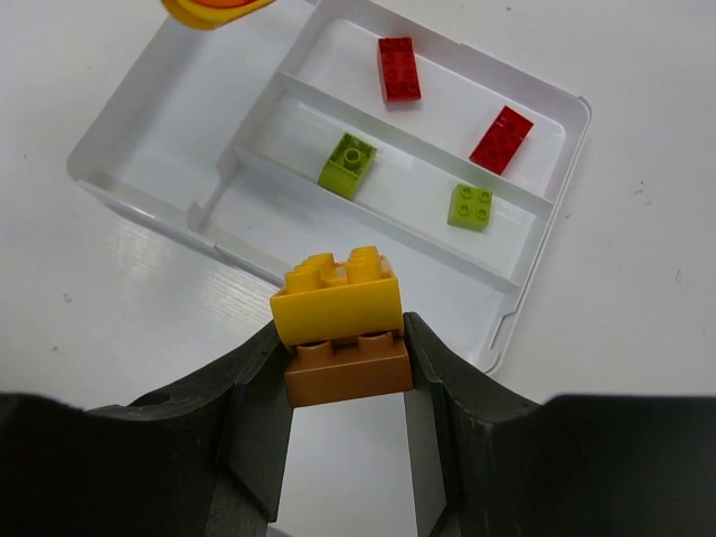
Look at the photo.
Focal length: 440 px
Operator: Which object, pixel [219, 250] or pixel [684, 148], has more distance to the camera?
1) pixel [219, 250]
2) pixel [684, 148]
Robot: 2)
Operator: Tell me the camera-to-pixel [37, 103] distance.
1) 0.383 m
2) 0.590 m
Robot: 1)
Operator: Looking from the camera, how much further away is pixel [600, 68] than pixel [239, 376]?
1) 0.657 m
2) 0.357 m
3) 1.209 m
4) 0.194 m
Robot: 2)
